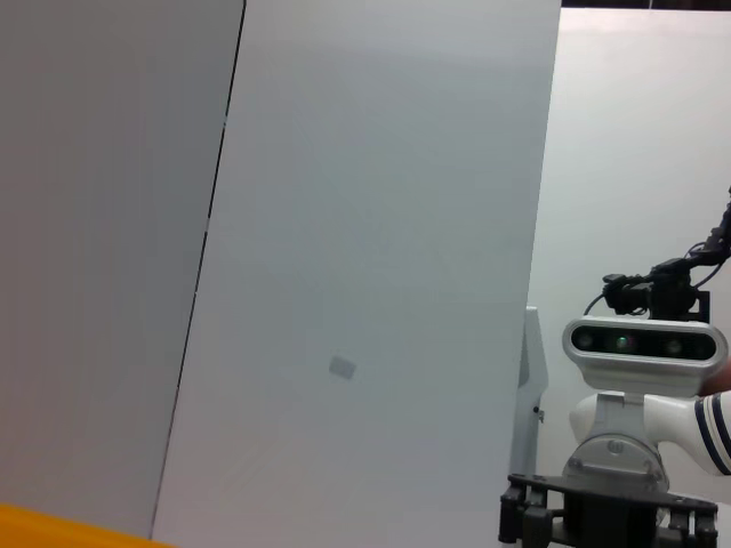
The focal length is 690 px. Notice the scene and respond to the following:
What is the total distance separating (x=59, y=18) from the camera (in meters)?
0.579

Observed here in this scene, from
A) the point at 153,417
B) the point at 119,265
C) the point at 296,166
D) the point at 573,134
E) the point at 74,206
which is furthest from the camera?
the point at 573,134

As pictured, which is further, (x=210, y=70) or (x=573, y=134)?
(x=573, y=134)

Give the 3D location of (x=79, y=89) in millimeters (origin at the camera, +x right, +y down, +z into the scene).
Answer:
(-241, -163, 609)

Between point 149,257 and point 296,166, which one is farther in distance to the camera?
point 296,166

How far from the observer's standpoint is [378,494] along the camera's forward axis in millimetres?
775

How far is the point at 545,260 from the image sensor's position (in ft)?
4.890

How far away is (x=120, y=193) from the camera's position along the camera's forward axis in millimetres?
680

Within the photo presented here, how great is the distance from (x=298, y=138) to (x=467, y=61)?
228mm

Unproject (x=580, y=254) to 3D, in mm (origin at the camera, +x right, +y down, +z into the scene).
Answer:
(473, -49, 1483)

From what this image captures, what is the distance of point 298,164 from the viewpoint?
2.829 ft

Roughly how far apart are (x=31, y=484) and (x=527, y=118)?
25.51 inches

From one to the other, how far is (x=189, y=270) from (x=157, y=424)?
0.592 feet

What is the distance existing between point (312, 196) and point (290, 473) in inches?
12.90

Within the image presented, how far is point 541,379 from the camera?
123.4cm

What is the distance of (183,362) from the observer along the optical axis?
830 millimetres

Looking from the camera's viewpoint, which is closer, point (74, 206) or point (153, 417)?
point (74, 206)

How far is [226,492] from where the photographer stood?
794 mm

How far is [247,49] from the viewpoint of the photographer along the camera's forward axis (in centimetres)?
90.2

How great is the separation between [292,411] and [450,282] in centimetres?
23.6

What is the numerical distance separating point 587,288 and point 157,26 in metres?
1.055

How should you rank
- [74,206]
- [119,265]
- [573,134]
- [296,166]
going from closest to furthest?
[74,206]
[119,265]
[296,166]
[573,134]

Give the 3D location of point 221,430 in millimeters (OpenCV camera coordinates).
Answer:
(-159, 179, 810)
